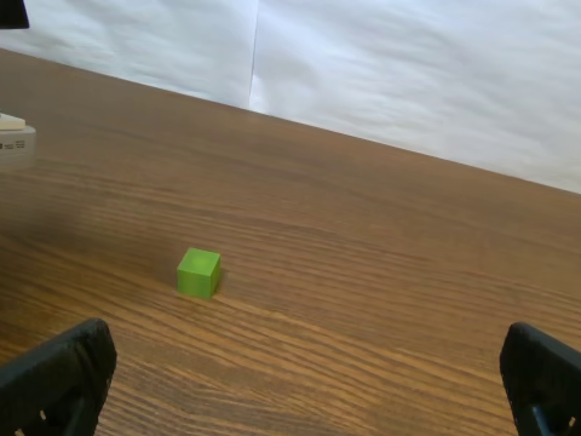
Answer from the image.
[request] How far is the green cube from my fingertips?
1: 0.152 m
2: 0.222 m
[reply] 2
